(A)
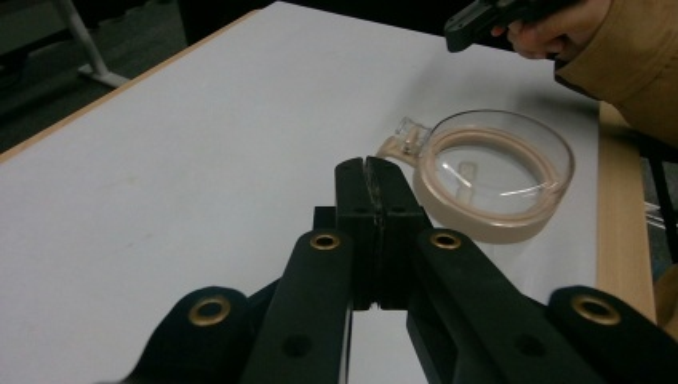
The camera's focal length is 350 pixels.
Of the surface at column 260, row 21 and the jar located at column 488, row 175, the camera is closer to the jar located at column 488, row 175.
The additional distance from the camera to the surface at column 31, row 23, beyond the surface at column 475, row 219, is 115.3 cm.
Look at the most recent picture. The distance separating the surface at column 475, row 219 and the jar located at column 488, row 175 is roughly 5.6 cm.
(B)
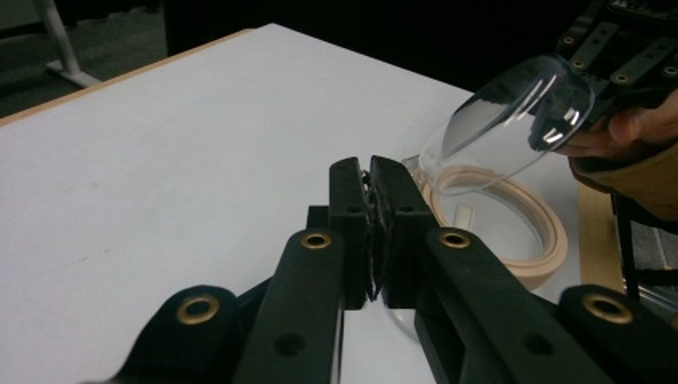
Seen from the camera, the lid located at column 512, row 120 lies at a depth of 16.8 cm.
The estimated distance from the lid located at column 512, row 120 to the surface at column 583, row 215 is 25.4 cm.
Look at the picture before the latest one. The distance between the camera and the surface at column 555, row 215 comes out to 29.8 cm.
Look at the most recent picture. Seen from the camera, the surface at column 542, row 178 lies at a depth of 38.8 cm.
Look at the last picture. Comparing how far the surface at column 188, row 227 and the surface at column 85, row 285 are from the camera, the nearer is the surface at column 85, row 285.
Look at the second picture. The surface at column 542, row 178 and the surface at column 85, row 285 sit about 43.1 cm from each other.
